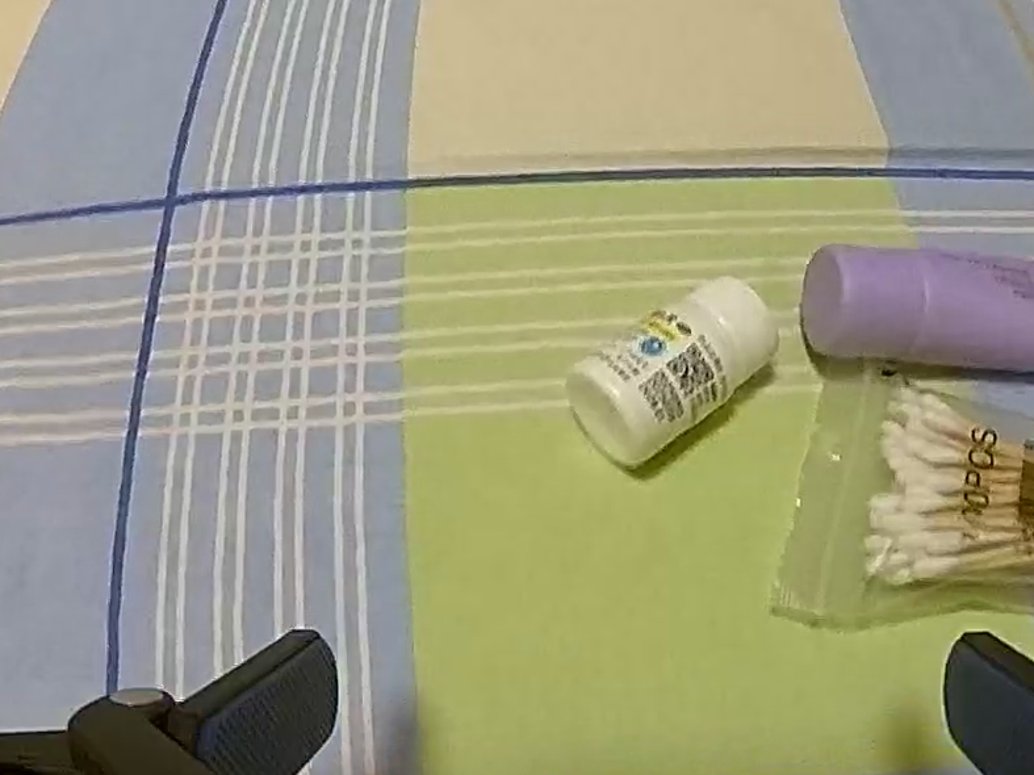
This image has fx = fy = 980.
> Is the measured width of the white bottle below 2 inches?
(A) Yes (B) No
(A)
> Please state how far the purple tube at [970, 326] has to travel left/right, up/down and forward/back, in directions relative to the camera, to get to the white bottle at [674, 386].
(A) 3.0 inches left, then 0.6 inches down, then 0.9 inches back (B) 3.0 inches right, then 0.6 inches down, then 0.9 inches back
(A)
